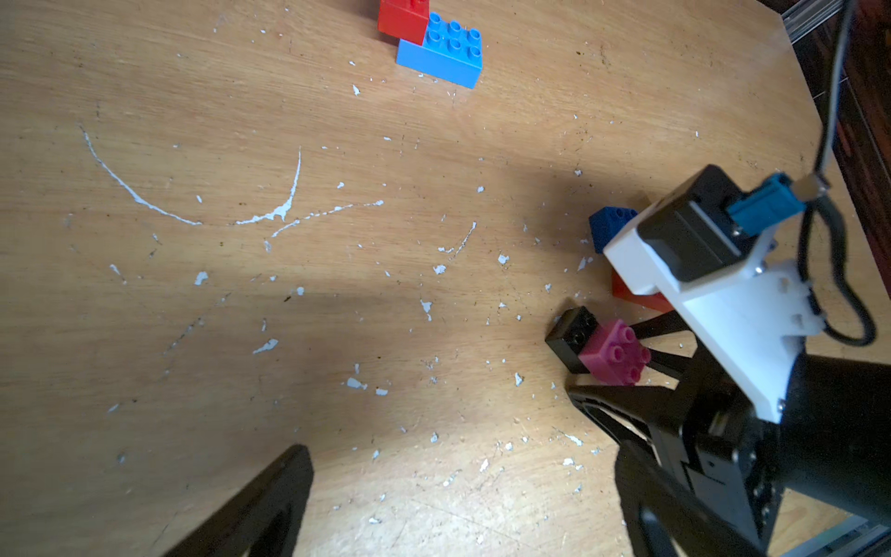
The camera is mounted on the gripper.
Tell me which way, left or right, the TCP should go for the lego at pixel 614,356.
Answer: Right, I think.
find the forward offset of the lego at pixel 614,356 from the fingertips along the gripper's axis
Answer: Something like 94 mm.
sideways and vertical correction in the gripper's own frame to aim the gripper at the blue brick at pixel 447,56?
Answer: Go 6 mm to the left and 122 mm up.
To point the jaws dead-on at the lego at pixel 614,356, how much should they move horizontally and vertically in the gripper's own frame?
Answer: To line the gripper up with the lego at pixel 614,356 in its own frame, it should move 101 mm to the right and 41 mm down.
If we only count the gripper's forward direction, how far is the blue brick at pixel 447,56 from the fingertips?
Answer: Roughly 214 mm.
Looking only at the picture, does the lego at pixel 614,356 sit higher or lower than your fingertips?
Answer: In the picture, the lego at pixel 614,356 appears higher than the fingertips.
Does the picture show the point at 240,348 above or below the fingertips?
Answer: The point at 240,348 appears above the fingertips in the picture.
